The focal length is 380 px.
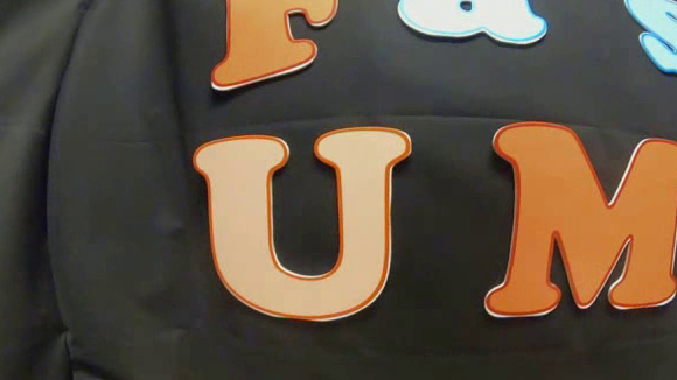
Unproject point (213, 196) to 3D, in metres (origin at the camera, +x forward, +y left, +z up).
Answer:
(0.532, 0.185, -0.006)

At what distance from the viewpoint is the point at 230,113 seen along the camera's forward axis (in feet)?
1.805

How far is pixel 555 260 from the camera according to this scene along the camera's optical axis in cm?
45.8

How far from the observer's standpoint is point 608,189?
458 mm

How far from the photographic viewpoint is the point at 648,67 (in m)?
0.471

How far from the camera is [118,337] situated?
1.525 feet

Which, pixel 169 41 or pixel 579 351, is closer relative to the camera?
pixel 579 351

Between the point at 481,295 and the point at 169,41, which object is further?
the point at 169,41

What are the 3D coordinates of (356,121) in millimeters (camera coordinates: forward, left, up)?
(520, -24, 110)

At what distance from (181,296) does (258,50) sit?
0.454 metres

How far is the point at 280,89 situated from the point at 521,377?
0.615m

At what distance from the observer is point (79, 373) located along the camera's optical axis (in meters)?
0.409

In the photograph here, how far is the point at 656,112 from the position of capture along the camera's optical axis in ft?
1.514

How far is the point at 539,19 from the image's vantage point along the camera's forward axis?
0.512 m

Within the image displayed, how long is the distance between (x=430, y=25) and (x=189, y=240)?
1.748 feet

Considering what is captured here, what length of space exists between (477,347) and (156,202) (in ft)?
1.821

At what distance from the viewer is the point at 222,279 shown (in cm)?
51.4

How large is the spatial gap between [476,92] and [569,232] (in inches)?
10.42

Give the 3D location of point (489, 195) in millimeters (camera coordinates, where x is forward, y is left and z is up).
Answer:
(485, -207, -3)

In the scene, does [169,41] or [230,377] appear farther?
[169,41]

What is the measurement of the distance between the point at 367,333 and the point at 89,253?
446 mm
